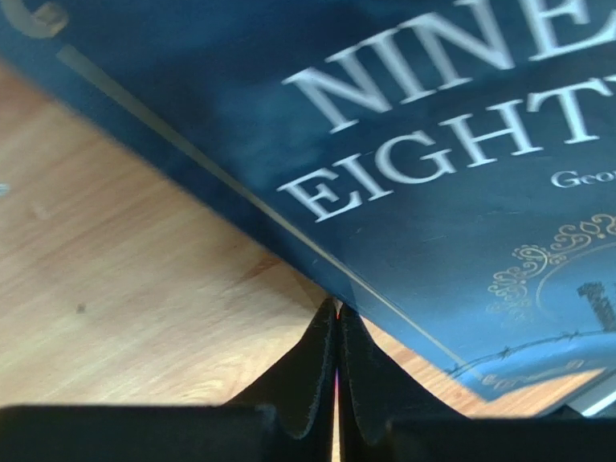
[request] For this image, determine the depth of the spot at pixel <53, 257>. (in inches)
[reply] approx. 4.3 inches
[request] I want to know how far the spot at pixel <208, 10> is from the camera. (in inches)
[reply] approx. 3.1 inches
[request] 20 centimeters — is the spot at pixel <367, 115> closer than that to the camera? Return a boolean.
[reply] true
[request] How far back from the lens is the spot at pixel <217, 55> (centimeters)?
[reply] approx. 8.4 centimeters
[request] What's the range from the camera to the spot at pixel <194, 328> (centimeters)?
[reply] approx. 13.6 centimeters
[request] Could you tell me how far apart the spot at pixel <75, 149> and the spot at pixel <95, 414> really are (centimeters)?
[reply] approx. 7.3 centimeters
